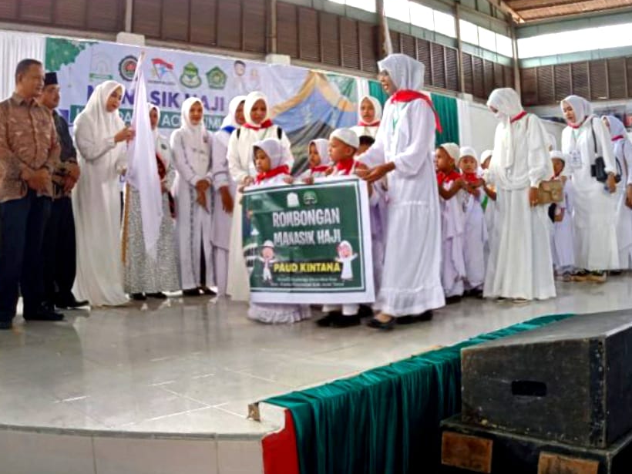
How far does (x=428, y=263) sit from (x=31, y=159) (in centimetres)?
241

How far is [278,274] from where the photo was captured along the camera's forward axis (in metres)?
3.66

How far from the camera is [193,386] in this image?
226 cm

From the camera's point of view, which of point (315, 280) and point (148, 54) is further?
point (148, 54)

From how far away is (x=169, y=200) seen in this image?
16.2ft

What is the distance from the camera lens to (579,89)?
53.6 ft

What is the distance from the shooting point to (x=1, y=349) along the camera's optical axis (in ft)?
9.89

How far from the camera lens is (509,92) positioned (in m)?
4.44

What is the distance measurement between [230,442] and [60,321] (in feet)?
8.31

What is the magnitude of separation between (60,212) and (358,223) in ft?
7.18

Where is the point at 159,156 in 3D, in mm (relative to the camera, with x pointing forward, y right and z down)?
(4775, -1249, -644)

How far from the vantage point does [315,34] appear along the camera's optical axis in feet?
39.8

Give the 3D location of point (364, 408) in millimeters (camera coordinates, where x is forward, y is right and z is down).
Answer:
(1812, 147, 514)

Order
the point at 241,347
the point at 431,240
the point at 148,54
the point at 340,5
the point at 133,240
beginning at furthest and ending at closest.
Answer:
the point at 340,5
the point at 148,54
the point at 133,240
the point at 431,240
the point at 241,347

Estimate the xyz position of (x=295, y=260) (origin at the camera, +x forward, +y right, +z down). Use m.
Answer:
(3.59, -0.12, 0.14)

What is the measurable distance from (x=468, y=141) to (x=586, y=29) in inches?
228

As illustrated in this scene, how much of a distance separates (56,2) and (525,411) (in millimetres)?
9795

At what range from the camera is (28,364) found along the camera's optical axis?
2.68 metres

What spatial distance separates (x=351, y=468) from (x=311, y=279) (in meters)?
1.81

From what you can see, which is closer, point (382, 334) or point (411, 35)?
point (382, 334)

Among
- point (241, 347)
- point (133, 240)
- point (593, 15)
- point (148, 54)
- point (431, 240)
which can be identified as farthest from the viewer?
point (593, 15)

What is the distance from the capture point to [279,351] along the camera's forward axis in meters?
2.84

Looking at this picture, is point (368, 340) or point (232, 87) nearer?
point (368, 340)
